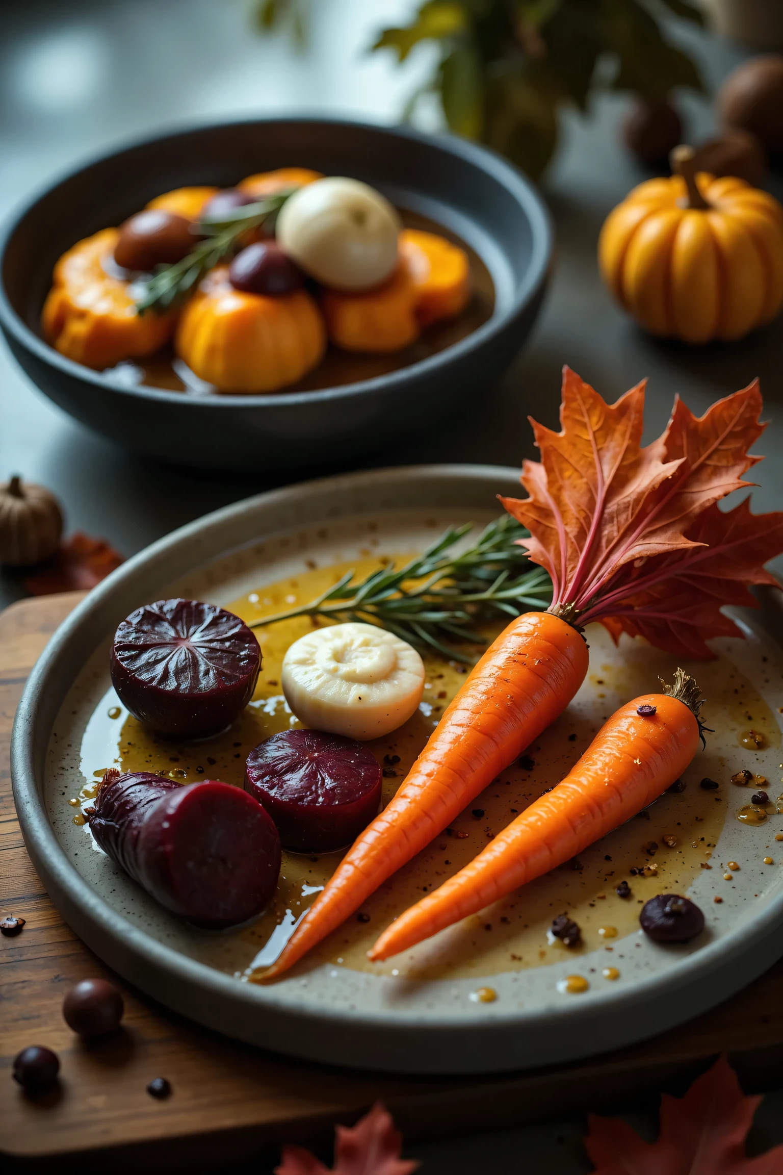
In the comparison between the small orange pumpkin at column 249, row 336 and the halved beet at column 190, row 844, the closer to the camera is the halved beet.
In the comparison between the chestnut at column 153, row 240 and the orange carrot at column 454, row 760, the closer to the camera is the orange carrot.
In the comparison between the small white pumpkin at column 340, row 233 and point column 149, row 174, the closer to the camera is the small white pumpkin at column 340, row 233.
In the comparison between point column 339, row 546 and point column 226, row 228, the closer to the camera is point column 339, row 546.
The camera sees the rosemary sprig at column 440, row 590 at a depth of 22.9 in.
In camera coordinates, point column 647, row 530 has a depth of 21.3 in.
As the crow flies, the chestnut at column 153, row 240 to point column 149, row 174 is 3.4 in.
